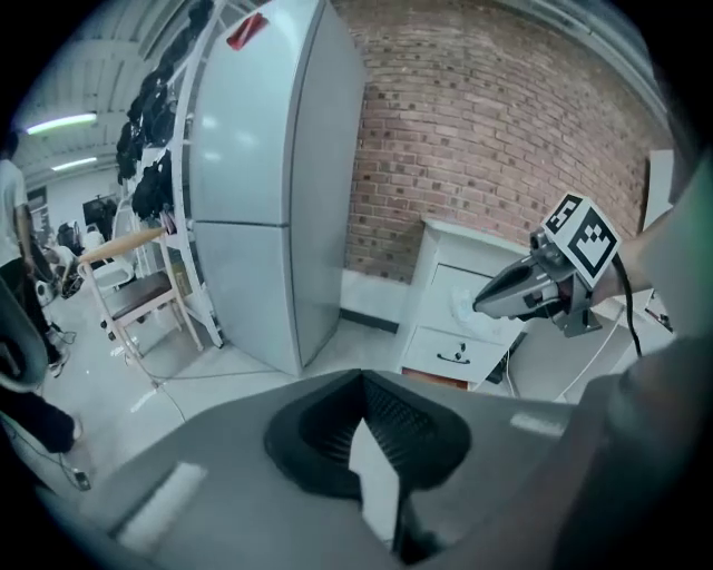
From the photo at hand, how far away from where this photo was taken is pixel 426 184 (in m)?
0.737

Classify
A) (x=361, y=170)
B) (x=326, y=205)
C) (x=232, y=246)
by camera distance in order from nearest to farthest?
(x=232, y=246) < (x=326, y=205) < (x=361, y=170)

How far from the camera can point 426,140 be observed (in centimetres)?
64.1

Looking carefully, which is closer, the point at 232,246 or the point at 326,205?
the point at 232,246

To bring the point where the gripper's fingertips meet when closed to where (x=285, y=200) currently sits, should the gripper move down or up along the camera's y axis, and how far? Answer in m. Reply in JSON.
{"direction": "up", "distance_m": 0.270}

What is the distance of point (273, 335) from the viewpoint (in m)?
0.600

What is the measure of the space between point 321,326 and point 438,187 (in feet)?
3.071

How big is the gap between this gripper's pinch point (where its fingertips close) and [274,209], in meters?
0.425

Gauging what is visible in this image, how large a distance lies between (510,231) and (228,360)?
164.6 cm

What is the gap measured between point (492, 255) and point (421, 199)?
0.591 m

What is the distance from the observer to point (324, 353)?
0.885m

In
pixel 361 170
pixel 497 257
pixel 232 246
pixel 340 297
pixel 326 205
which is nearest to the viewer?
pixel 497 257

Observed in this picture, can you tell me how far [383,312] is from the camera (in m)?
1.069

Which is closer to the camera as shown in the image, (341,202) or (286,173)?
(286,173)

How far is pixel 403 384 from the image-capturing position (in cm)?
8.5

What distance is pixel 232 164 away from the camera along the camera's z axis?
0.356 metres

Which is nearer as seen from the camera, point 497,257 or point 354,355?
point 497,257

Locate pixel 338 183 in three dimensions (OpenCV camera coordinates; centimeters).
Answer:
(-8.5, -43.1, 64.2)

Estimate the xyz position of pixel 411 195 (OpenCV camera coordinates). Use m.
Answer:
(0.274, -0.462, 0.782)

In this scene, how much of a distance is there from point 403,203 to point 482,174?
0.435 m

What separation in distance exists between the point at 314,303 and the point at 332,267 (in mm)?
211

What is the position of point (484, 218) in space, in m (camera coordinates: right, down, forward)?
(0.644, -0.341, 0.710)

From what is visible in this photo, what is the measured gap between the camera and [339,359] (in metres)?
0.865

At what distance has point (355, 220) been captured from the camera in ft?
3.034

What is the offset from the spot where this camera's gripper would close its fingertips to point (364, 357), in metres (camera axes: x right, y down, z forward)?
(0.029, 0.354, 0.781)

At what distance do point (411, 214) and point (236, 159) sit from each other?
2.572ft

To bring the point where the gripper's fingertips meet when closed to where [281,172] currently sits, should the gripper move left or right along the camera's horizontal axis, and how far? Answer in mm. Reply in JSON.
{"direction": "left", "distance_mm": 192}
